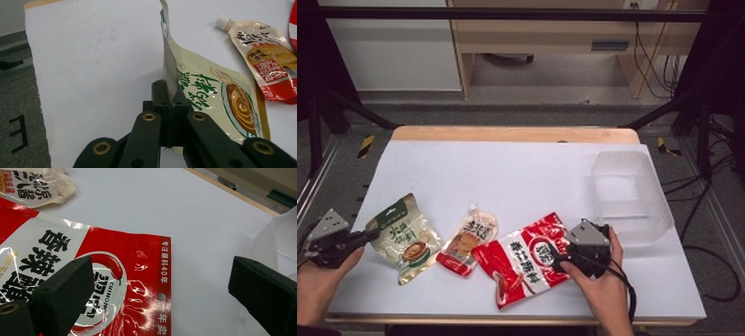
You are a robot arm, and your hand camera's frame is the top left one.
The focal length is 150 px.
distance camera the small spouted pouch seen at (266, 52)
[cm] About 20.3 cm from the camera.
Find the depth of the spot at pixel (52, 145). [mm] Roughly 149 mm from the viewpoint.
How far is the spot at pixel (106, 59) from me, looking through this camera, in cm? 22.2 cm, roughly.
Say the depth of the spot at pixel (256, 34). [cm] The spot at pixel (256, 34) sits about 24.9 cm away.
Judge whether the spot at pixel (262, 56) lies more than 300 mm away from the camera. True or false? False.
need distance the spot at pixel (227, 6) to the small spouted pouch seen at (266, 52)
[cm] Best guess: 16.2 cm.
